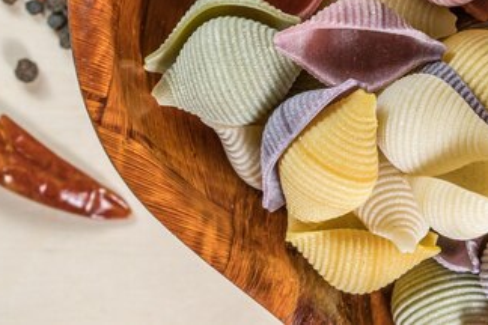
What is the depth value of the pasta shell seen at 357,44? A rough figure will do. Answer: Approximately 30 cm.
